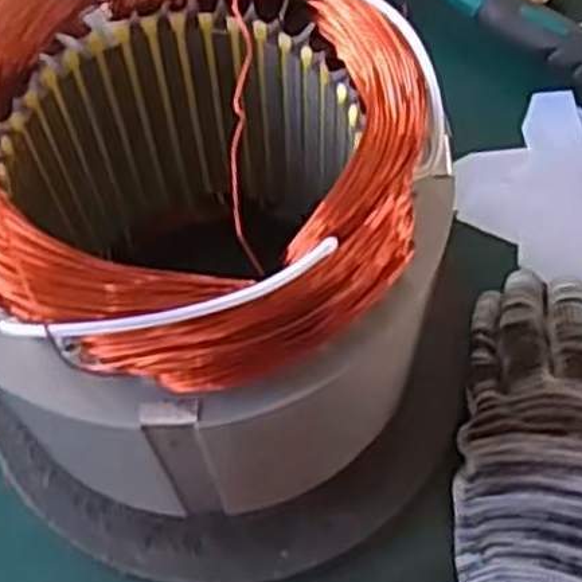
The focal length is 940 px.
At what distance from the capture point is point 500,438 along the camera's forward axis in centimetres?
35.7

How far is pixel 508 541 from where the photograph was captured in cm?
34.2

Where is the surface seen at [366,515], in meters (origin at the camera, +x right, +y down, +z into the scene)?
(0.029, 0.084, 0.366)

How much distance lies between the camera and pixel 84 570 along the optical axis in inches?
14.18

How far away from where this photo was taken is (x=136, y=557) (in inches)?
14.02

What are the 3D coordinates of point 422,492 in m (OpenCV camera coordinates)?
(0.051, 0.077, 0.371)

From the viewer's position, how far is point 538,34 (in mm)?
442

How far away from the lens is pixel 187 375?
244 millimetres

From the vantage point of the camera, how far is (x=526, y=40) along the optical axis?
1.461 ft

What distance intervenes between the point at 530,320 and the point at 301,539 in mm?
121

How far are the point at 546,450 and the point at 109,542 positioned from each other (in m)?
0.162

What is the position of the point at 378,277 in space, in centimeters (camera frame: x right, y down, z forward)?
(2.3, -0.4, 24.9)

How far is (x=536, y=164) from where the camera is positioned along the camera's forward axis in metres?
0.435

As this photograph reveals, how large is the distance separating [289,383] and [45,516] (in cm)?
15.5

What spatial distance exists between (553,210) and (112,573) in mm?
240

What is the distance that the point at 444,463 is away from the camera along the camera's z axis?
37.4 cm

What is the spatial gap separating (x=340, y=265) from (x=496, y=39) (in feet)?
0.821

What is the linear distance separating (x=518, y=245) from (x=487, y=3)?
0.410 feet
